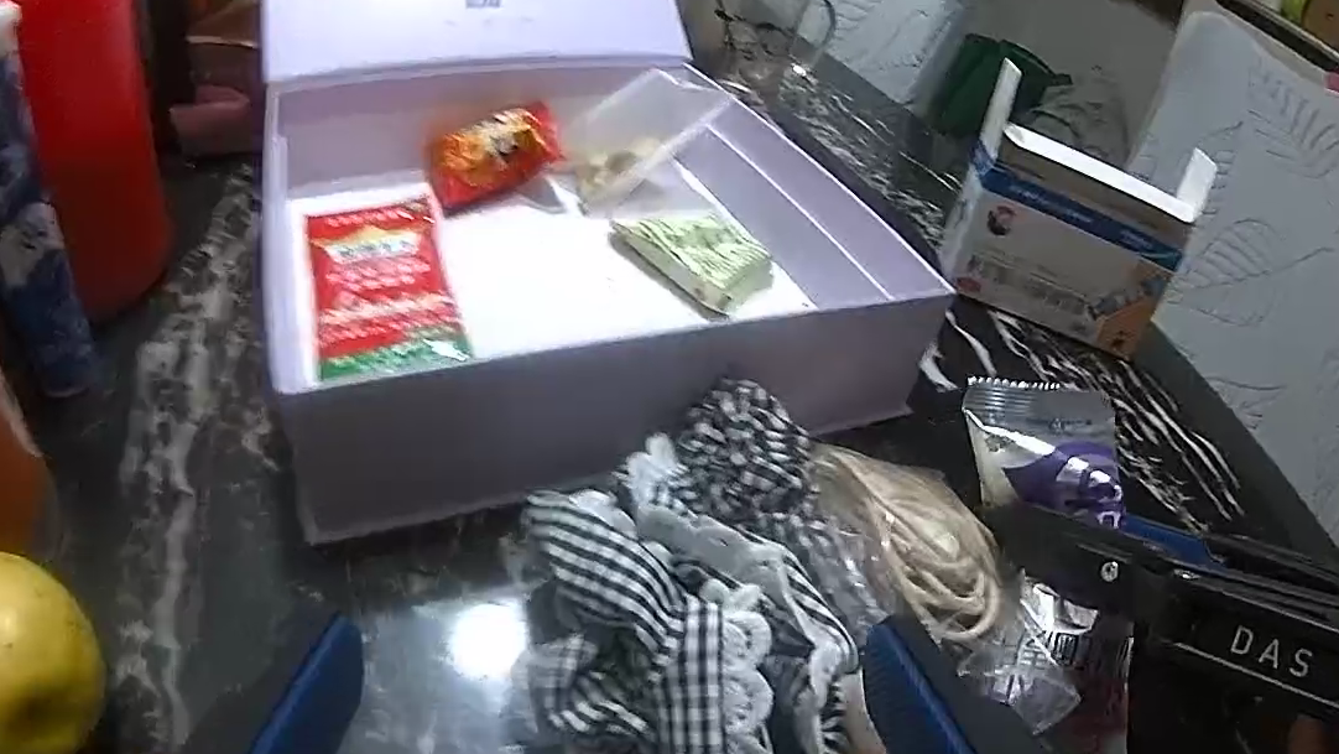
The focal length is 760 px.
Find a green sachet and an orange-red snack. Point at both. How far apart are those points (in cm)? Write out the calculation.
Green sachet: at (697, 251), depth ~ 32.2 cm
Orange-red snack: at (493, 152), depth ~ 33.7 cm
Difference across the image ~ 10.5 cm
Depth difference = 33.7 - 32.2 = 1.5 cm
Straight-line distance = sqrt(difference across the image**2 + depth difference**2) = sqrt(10.5**2 + 1.5**2) = 10.6 cm
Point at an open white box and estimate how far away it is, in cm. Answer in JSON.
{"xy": [610, 369], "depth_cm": 20.7}
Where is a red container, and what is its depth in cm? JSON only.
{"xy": [78, 121], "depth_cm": 21.3}
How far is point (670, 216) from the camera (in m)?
0.36
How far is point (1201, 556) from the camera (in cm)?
17.2
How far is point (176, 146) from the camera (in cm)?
35.8
